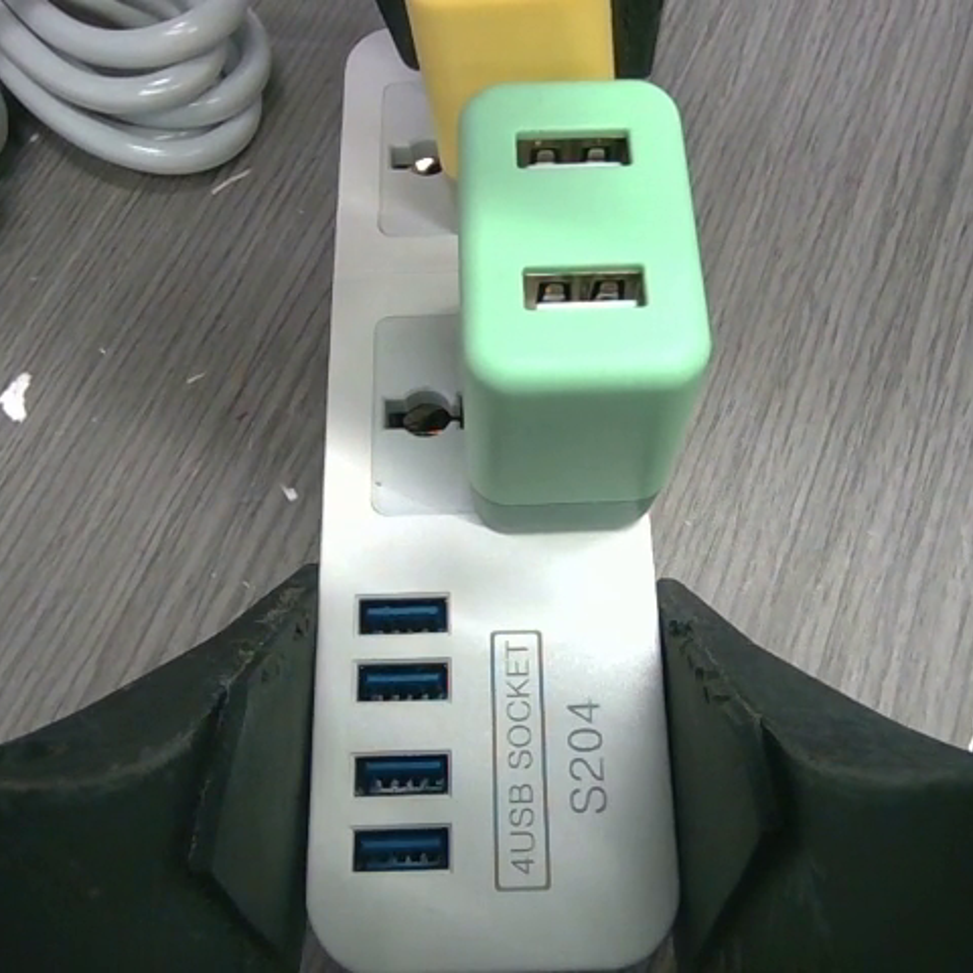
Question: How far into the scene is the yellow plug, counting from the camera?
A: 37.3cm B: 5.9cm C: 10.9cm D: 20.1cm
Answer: C

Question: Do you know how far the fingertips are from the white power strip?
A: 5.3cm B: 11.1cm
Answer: A

